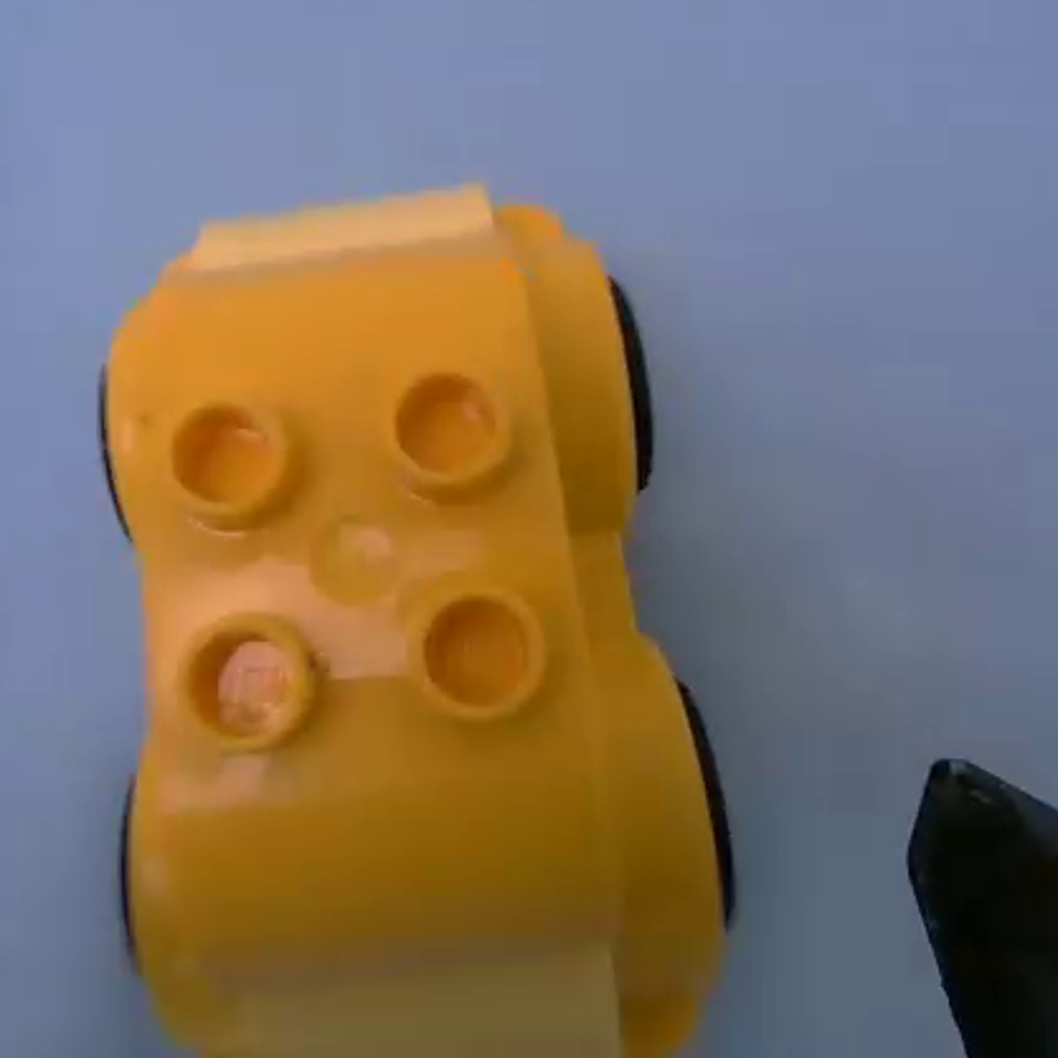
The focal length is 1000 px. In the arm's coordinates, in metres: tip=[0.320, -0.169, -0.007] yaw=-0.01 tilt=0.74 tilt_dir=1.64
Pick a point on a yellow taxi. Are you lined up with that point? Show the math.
Yellow taxi: at (359, 815)
Where the gripper would land, going straight down: (431, 825)
Error right in the picture ≈ -0.004 m
Error up in the picture ≈ 0.002 m
Picture right, in the arm's axes = (cos(yaw), sin(yaw)) = (cos(-0.01), sin(-0.01)) = (1.000, -0.010)
Picture up, in the arm's axes = (-sin(yaw), cos(yaw)) = (0.010, 1.000)
Move = error right × picture right + error up × picture up = -0.004 × (1.000, -0.010) + 0.002 × (0.010, 1.000) = (-0.004, 0.002) m
Goal = tip + move = (0.320, -0.169) + (-0.004, 0.002) = (0.316, -0.167) m
Length of the move = √((-0.004)² + 0.002²) = 0.004 m
Lined up (within 0.02 m)? 0.004 < 0.02, so yes
